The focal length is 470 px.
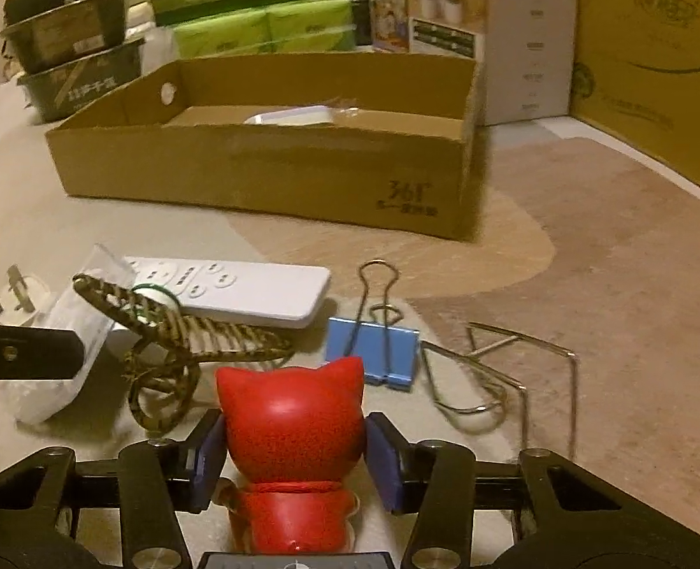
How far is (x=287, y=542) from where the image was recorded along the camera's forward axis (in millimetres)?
108

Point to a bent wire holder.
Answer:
(497,378)

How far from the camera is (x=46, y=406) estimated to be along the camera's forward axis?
0.558 feet

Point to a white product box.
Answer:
[495, 27]

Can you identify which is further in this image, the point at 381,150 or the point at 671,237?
the point at 671,237

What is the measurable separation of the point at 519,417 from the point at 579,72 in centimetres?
42.4

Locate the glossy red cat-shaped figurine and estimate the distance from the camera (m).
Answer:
(291, 429), 0.119 m

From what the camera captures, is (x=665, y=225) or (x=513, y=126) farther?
(x=513, y=126)

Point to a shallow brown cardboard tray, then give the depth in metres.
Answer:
[272, 167], 0.295 metres

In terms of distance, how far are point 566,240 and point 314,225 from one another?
6.58 inches

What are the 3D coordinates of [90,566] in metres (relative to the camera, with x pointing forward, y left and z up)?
(0.048, 0.033, -0.037)

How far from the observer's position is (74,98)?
58.0 cm

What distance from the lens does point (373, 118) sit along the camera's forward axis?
453mm

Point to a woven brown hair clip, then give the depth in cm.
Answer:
(183, 339), 18.4 cm

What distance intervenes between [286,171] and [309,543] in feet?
0.767

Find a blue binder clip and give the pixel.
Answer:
[374,349]

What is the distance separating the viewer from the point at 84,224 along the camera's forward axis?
33.2 centimetres

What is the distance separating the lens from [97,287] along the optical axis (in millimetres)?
156

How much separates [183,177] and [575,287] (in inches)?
10.58

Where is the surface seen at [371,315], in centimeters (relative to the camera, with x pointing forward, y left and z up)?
(24.5, -1.1, -1.6)

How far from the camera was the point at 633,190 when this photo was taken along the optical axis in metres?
0.346

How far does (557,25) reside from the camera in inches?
15.92

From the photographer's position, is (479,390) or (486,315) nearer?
(479,390)
